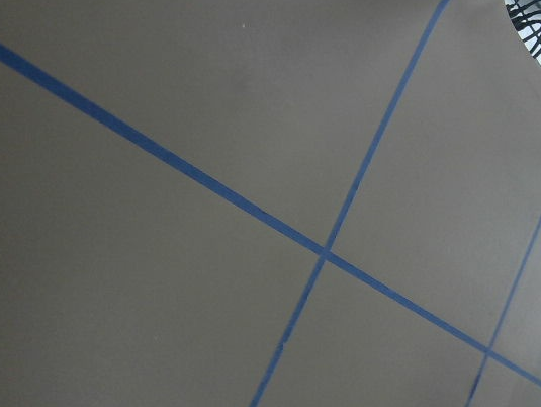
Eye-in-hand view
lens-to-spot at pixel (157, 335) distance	40.8 cm.
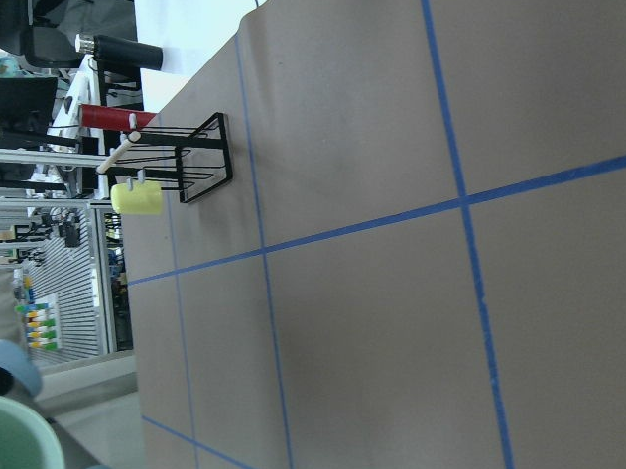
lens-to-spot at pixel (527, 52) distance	41.7 cm.
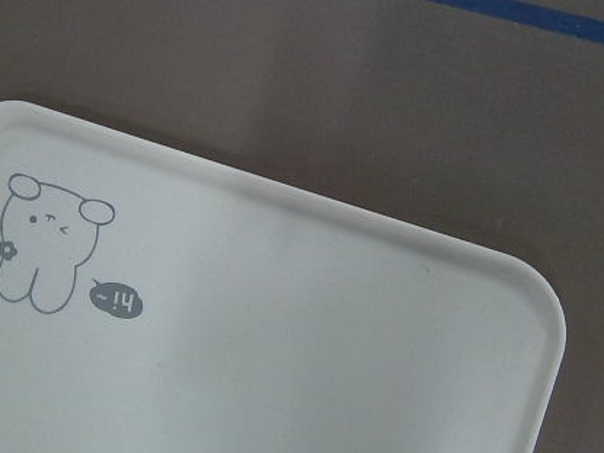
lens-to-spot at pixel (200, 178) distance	33.0 cm.
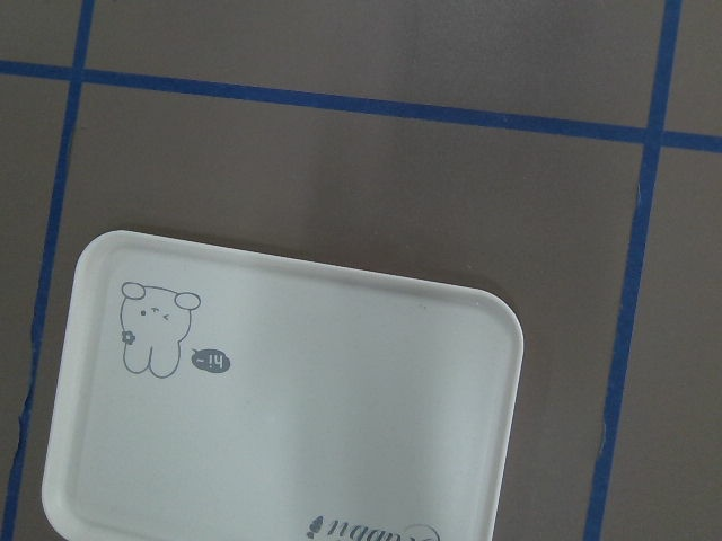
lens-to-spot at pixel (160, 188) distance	37.3 cm.
